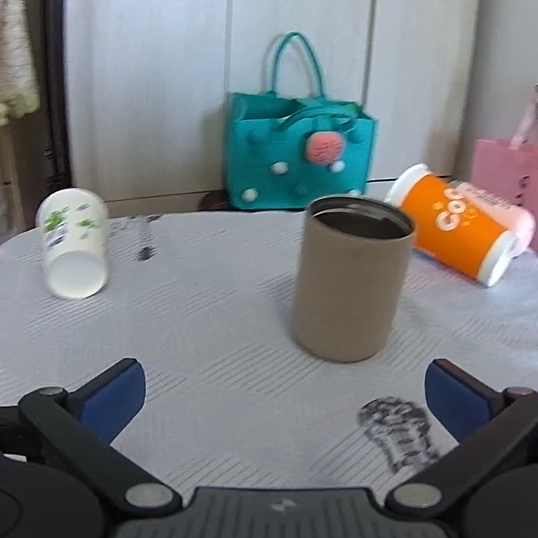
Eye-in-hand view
1. I need the width of the tan cylinder cup located at (357, 242). (Unit: inches) Answer in a sentence.
For the tan cylinder cup located at (357, 242), the width is 2.8 inches.
2. What's the physical length of the tan cylinder cup located at (357, 242) (inches)? Answer in a sentence.
Judging from the image, the tan cylinder cup located at (357, 242) is about 4.6 inches long.
3. Now find how far the orange cup located at (456, 231) is from the white cup located at (72, 217). (Unit: inches) Answer in a sentence.
The real-world distance between the white cup located at (72, 217) and the orange cup located at (456, 231) is approximately 14.0 inches.
4. Estimate the camera's range to the orange cup located at (456, 231). (Unit: inches) Answer in a sentence.
From the viewpoint of this photo, the orange cup located at (456, 231) is 16.8 inches away.
